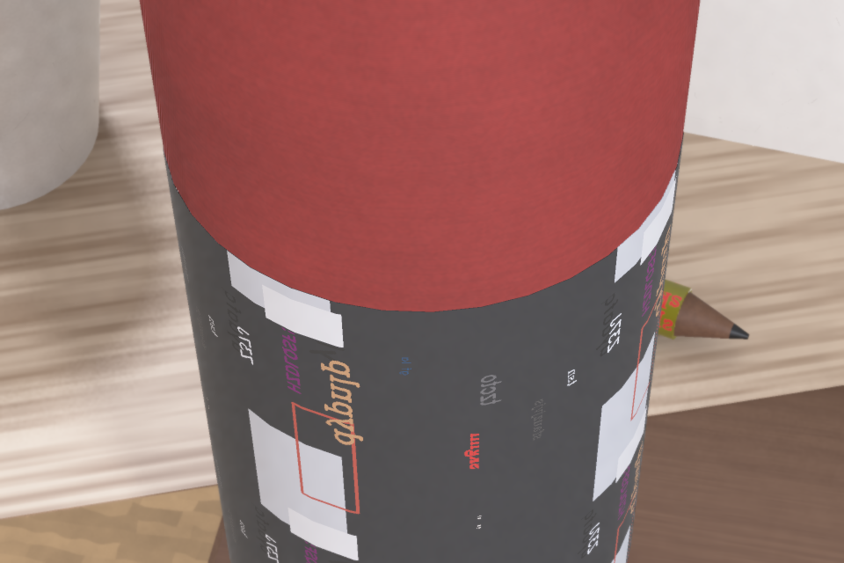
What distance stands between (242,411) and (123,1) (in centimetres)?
24.9

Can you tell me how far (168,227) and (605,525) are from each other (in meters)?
0.18

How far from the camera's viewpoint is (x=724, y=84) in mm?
475

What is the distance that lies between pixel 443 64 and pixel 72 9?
226mm

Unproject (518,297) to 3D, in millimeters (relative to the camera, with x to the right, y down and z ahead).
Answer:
(13, 2, 264)

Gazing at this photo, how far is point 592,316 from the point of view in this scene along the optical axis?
0.907ft

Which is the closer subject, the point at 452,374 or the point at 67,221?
the point at 452,374

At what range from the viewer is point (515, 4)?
23.0 cm

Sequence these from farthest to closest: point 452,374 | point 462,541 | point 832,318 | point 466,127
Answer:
point 832,318 → point 462,541 → point 452,374 → point 466,127

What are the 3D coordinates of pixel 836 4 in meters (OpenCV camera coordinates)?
(0.095, -0.063, 0.447)

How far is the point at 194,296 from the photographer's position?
29.4 centimetres

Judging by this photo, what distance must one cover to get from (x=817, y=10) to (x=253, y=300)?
0.22m

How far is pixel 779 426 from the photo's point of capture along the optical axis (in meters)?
0.43

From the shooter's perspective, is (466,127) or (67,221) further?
(67,221)

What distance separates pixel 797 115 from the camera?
1.561 ft

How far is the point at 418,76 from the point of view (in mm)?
232

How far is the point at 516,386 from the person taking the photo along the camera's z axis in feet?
0.91

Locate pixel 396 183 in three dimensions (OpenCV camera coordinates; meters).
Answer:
(-0.003, -0.012, 0.243)

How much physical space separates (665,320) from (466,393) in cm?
17.1

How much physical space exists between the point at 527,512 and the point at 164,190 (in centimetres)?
20.1

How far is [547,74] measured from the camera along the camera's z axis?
23.5 centimetres

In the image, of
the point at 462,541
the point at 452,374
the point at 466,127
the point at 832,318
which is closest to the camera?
the point at 466,127

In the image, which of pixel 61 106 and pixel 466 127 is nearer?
pixel 466 127
